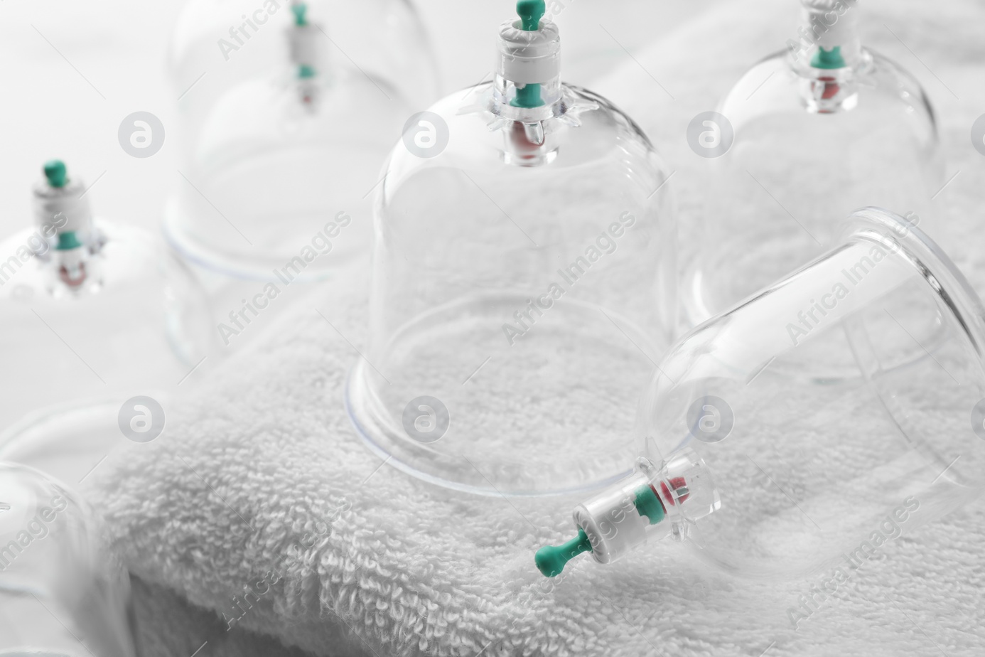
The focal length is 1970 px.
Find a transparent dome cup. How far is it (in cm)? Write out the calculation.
Position in the image: (515, 283)
Edges: (485, 491), (543, 3)
Size in the image = √((543 − 485)² + (491 − 3)²) = 491 px
True size ≈ 8.3 cm
Depth = focal length × true size ÷ size in the image = 1970 × 8.3 ÷ 491 = 33.3 cm
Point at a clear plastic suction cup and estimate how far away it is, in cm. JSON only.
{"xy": [824, 438], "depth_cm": 29.6}
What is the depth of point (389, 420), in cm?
32.3
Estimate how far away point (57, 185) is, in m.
0.347
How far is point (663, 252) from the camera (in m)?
0.339
